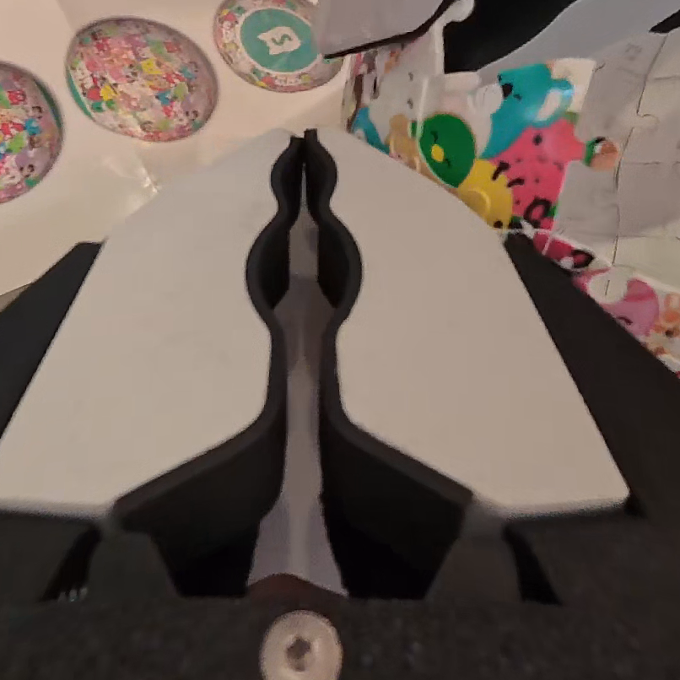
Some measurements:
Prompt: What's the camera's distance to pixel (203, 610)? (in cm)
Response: 5.7 centimetres

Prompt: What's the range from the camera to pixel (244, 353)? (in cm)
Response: 8.0 centimetres

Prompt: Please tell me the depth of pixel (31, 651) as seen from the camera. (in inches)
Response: 2.2 inches

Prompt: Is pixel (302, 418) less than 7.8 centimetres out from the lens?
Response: No

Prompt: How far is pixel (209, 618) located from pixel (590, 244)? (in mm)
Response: 189 millimetres

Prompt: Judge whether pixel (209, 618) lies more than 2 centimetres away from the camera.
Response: Yes

